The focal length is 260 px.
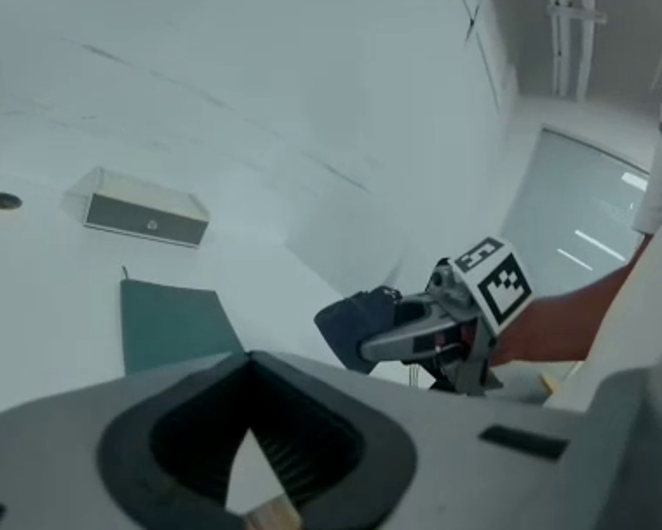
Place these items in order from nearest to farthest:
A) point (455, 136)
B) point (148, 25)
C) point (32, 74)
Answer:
point (32, 74) < point (148, 25) < point (455, 136)

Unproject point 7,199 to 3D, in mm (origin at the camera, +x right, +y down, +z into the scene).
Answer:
(-553, -96, 225)

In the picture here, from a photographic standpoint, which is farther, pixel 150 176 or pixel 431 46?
pixel 431 46

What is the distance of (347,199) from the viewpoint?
1.051 m

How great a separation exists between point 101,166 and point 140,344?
0.458 m

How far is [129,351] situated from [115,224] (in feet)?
0.998

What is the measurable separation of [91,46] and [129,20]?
0.100 metres

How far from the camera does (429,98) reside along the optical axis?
1112 mm

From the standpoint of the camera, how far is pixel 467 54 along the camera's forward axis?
1.190 meters

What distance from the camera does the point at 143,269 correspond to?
14.12 inches

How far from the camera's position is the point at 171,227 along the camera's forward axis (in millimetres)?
458

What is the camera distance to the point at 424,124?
117.6cm

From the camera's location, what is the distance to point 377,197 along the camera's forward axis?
46.87 inches

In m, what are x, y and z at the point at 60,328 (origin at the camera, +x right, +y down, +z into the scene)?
(-0.273, 0.082, 0.181)

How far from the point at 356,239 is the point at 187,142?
86.9cm

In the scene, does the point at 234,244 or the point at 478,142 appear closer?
the point at 234,244

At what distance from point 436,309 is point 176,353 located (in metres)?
0.295

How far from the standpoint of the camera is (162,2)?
1.006ft

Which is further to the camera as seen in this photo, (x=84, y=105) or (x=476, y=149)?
(x=476, y=149)

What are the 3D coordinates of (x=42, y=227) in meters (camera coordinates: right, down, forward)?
(-0.454, -0.045, 0.255)

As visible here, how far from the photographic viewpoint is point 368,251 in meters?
1.371

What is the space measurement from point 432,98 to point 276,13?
901 mm

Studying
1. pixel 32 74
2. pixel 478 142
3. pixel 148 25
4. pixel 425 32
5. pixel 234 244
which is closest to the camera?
pixel 32 74
